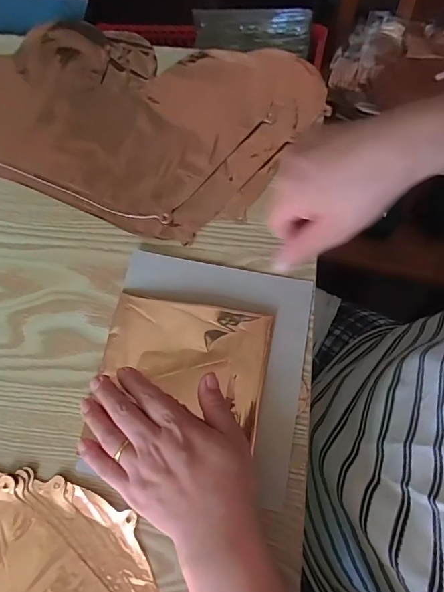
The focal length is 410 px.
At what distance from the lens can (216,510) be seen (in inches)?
9.47

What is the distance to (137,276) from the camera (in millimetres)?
362

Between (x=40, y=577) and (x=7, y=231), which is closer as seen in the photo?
(x=40, y=577)

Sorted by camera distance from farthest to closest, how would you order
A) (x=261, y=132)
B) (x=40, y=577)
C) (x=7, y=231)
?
(x=261, y=132) > (x=7, y=231) > (x=40, y=577)

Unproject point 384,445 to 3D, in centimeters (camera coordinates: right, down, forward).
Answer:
(12.8, 12.1, 31.2)

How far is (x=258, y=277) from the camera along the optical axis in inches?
14.52

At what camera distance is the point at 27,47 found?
0.476 m

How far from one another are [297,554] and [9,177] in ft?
1.397

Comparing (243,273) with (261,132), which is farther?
(261,132)

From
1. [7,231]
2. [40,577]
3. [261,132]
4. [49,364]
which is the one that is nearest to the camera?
[40,577]

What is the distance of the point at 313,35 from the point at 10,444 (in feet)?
2.660

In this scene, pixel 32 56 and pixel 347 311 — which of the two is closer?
pixel 32 56

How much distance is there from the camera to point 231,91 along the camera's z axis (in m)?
0.449

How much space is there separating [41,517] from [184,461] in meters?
0.132

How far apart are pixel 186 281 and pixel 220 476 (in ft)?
0.561

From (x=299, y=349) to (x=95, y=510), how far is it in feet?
0.678

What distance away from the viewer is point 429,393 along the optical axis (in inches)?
11.61

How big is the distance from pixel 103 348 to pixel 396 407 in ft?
0.819

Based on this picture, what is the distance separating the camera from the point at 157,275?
36.4cm

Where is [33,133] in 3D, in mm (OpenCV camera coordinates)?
(-191, -158, 429)

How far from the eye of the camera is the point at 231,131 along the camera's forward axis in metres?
0.432

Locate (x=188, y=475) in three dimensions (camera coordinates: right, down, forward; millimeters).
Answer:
(-23, 121, 257)

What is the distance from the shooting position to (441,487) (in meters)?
0.241
